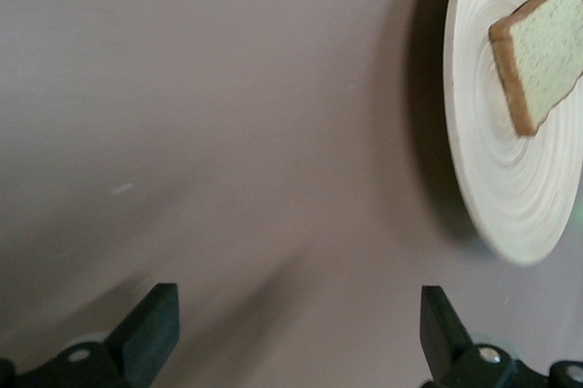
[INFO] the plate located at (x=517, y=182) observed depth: 37.2 centimetres
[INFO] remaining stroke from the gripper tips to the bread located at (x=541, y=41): 21.4 centimetres
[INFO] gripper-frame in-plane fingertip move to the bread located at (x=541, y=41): right: 20.2 centimetres, up: 13.1 centimetres
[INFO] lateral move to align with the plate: right: 18.4 centimetres
